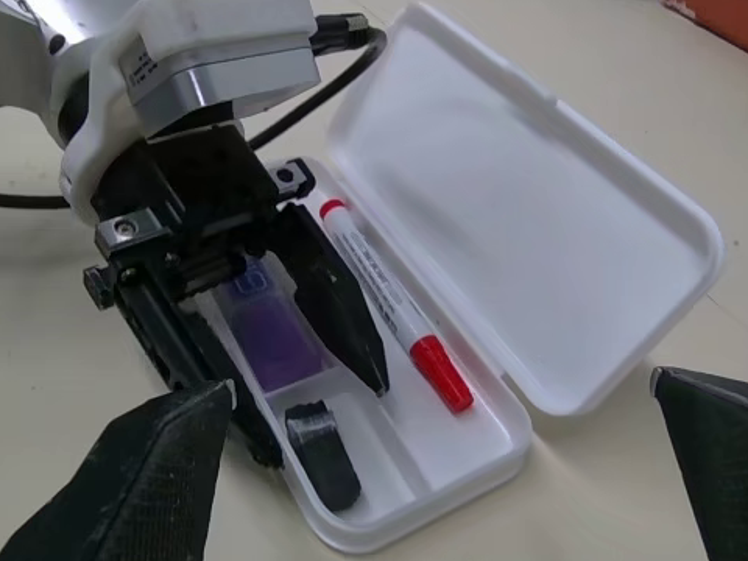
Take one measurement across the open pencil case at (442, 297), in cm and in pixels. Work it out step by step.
Physical size ≈ 16.4 cm
Edge pixels: (293, 491), (582, 116)
Apparent size = √((582 - 293)² + (491 - 116)²) = 473 px
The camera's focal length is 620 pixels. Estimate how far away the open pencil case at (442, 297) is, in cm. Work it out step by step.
Distance = focal length × physical size / apparent size = 620 × 16.4 / 473 = 21.5 cm
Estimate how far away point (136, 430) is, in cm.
7.6
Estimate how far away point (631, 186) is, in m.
0.205
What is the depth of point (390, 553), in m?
0.201
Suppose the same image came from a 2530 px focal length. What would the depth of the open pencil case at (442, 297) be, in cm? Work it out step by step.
Distance = focal length × physical size / apparent size = 2530 × 16.4 / 473 = 87.7 cm
